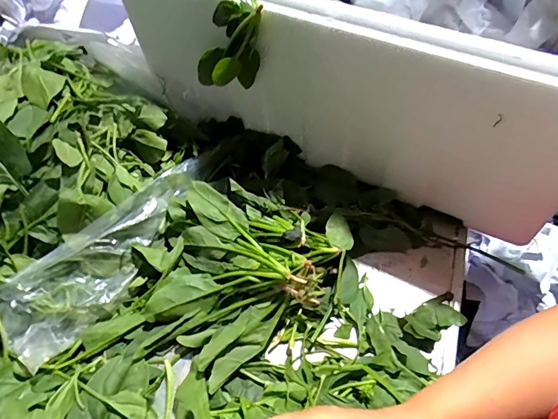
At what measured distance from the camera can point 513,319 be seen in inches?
39.13

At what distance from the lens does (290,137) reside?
583 mm

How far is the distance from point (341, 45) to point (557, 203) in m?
0.30

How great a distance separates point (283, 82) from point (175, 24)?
6.08 inches

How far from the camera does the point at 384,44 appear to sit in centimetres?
40.3

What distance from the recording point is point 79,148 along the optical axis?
1.709 ft

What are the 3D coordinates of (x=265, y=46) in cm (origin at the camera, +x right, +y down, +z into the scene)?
(-1.5, -19.1, 48.4)

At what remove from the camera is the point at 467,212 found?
0.52 m

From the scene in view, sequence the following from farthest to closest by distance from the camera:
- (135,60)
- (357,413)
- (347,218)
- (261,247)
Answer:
(135,60)
(347,218)
(261,247)
(357,413)

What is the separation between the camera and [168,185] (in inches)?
21.78

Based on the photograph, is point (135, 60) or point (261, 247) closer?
point (261, 247)

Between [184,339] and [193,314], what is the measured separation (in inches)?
1.15

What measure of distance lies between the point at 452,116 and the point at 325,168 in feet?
0.66

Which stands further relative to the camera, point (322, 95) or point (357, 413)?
point (322, 95)

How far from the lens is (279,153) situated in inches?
22.99

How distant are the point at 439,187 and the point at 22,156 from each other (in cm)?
49.8

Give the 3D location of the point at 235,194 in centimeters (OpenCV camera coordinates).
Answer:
(-5.5, -2.0, 53.5)

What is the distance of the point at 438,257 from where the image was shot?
0.53 meters

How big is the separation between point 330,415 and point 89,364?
31.8cm

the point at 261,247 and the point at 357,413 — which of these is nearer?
the point at 357,413

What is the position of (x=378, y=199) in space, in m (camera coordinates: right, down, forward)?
(0.138, -0.014, 0.562)

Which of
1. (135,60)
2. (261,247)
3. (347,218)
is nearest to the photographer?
(261,247)

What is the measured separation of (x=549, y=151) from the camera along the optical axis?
410 mm
